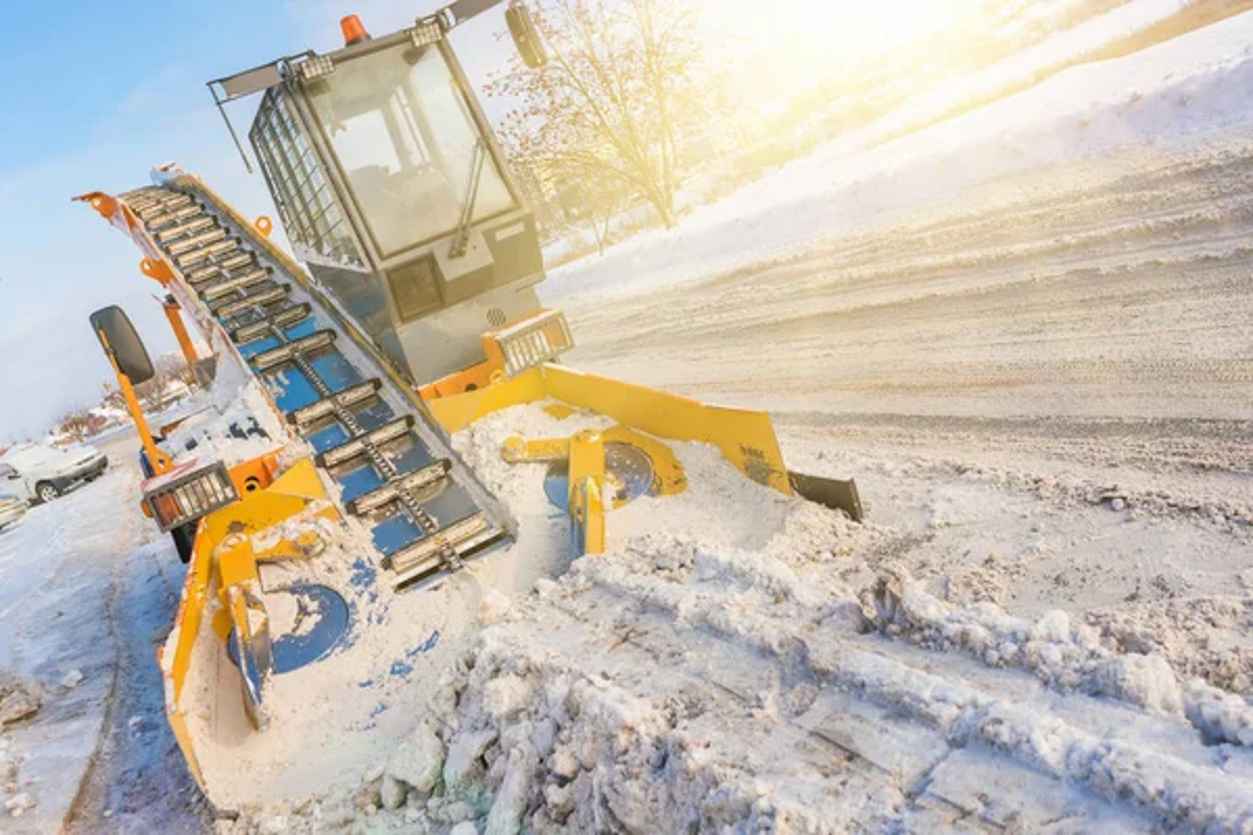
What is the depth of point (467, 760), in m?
3.29
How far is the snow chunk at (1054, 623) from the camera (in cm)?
260.7
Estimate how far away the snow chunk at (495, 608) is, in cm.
422.1
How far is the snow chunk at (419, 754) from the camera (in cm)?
343.0
